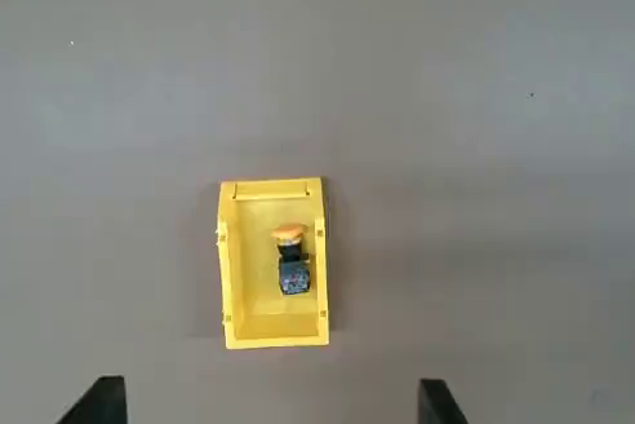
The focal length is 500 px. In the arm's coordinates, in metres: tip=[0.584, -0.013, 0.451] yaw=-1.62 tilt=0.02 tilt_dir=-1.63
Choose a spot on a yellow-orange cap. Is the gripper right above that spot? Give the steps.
Yellow-orange cap: pixel (288, 232)
Where the gripper would land: (292, 219)
Offset right in the picture: about -0.004 m
Offset up in the picture: about -0.013 m
Picture right, in the arm's axes = (cos(yaw), sin(yaw)) = (cos(-1.62), sin(-1.62)) = (-0.049, -0.999)
Picture up, in the arm's axes = (-sin(yaw), cos(yaw)) = (0.999, -0.049)
Move = offset right * picture right + offset up * picture up = -0.004 * (-0.049, -0.999) + (-0.013) * (0.999, -0.049) = (-0.013, 0.005) m
Target = tip + move = (0.584, -0.013) + (-0.013, 0.005) = (0.571, -0.008) m
Length of the move = sqrt((-0.013)^2 + 0.005^2) = 0.014 m
Lined up (within 0.02 m)? 0.014 < 0.02, so yes
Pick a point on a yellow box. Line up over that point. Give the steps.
Yellow box: pixel (230, 275)
Where the gripper would land: (292, 219)
Offset right in the picture: about -0.066 m
Offset up in the picture: about -0.055 m
Picture right, in the arm's axes = (cos(yaw), sin(yaw)) = (cos(-1.62), sin(-1.62)) = (-0.049, -0.999)
Picture up, in the arm's axes = (-sin(yaw), cos(yaw)) = (0.999, -0.049)
Move = offset right * picture right + offset up * picture up = -0.066 * (-0.049, -0.999) + (-0.055) * (0.999, -0.049) = (-0.052, 0.069) m
Target = tip + move = (0.584, -0.013) + (-0.052, 0.069) = (0.532, 0.056) m
Length of the move = sqrt((-0.052)^2 + 0.069^2) = 0.086 m
Lined up to begin with (within 0.02 m)? 0.086 >= 0.02, so no
